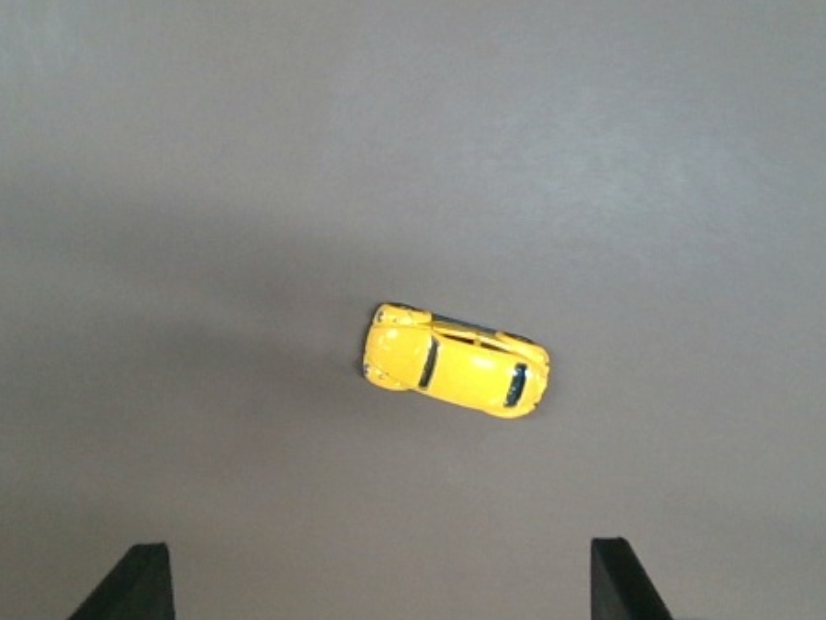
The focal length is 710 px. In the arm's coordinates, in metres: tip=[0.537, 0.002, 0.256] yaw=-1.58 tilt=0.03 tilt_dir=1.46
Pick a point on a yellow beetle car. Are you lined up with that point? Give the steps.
Yellow beetle car: at (448, 360)
Going straight down, the gripper lands at: (417, 358)
Gap right in the picture ≈ 0.017 m
Gap up in the picture ≈ -0.001 m
Picture right, in the arm's axes = (cos(yaw), sin(yaw)) = (cos(-1.58), sin(-1.58)) = (-0.009, -1.000)
Picture up, in the arm's axes = (-sin(yaw), cos(yaw)) = (1.000, -0.009)
Move = gap right × picture right + gap up × picture up = 0.017 × (-0.009, -1.000) + (-0.001) × (1.000, -0.009) = (-0.001, -0.017) m
Goal = tip + move = (0.537, 0.002) + (-0.001, -0.017) = (0.536, -0.015) m
Distance to move = √((-0.001)² + (-0.017)²) = 0.017 m
Lined up (within 0.02 m)? 0.017 < 0.02, so yes
